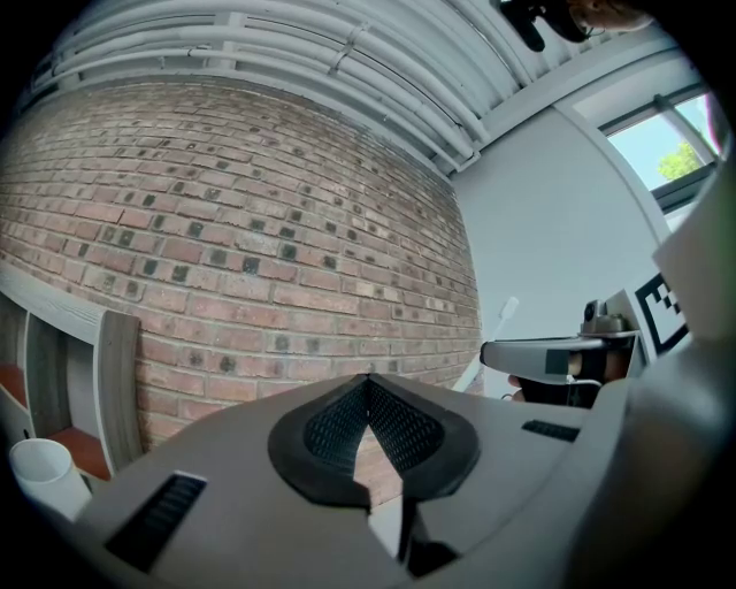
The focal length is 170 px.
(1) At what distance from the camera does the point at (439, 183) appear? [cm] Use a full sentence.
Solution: In camera coordinates, the point at (439, 183) has a depth of 110.2 cm.
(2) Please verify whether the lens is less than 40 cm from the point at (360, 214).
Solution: No
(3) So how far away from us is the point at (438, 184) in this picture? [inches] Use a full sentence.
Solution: Seen from the camera, the point at (438, 184) lies at a depth of 42.7 in.
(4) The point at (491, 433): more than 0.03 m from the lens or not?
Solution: Yes
